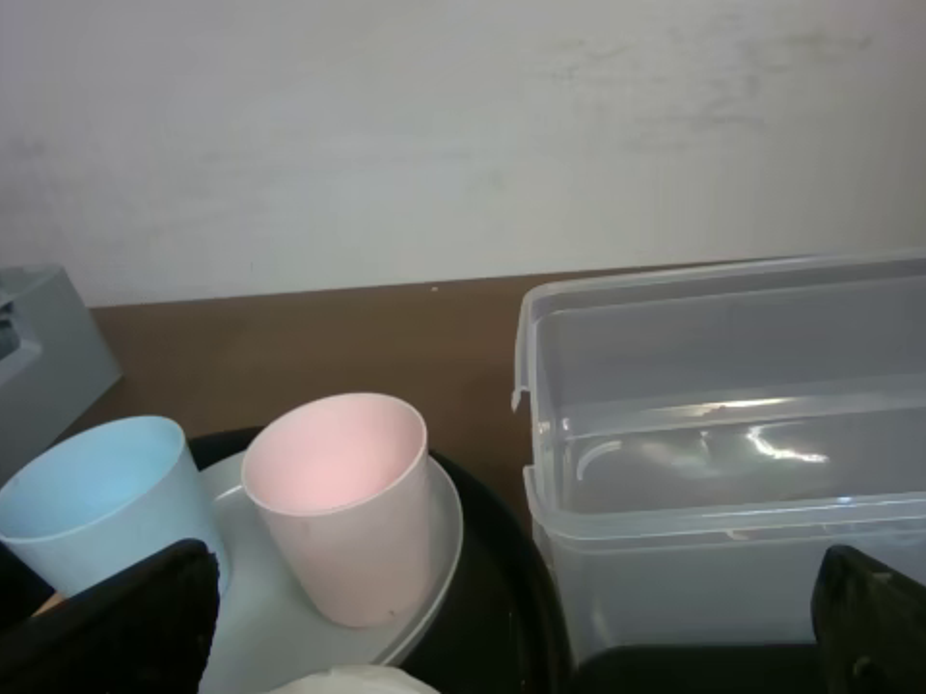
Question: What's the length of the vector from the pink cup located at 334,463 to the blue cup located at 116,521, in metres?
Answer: Roughly 0.090 m.

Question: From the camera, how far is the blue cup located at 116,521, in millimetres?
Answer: Roughly 243 mm.

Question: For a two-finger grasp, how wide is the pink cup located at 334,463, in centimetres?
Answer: Roughly 6.8 cm.

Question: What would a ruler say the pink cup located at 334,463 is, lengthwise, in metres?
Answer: Roughly 0.105 m.

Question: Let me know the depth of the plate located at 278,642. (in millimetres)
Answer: Roughly 285 mm.

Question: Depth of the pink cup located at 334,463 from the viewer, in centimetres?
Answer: Roughly 29.8 cm.

